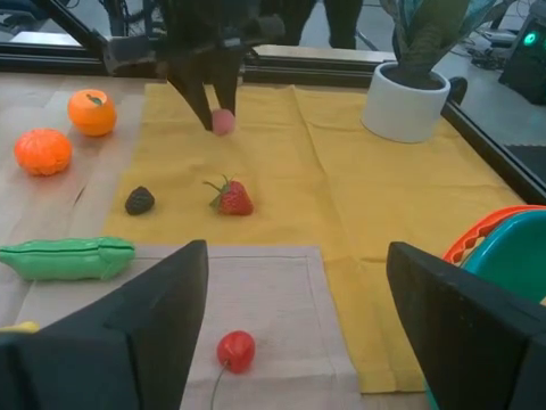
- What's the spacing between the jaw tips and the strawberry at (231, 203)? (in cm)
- 24.0 centimetres
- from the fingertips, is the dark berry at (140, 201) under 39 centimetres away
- Yes
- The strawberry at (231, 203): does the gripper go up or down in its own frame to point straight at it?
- Down
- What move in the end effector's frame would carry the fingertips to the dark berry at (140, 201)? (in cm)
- 11.8 centimetres to the left, 6.2 centimetres down and 22.6 centimetres forward
